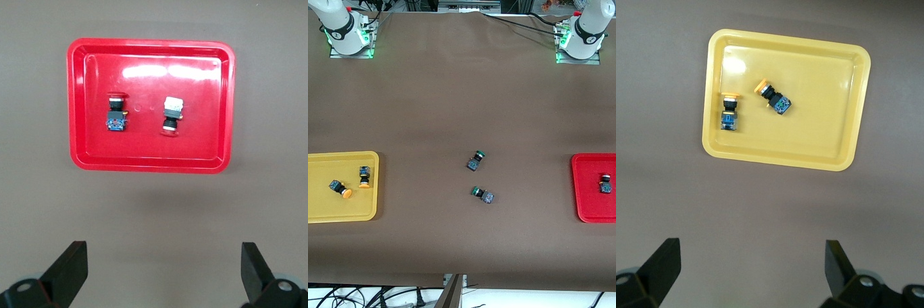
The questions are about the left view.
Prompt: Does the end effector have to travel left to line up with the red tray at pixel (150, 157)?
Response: Yes.

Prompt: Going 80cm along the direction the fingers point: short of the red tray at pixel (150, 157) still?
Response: No.

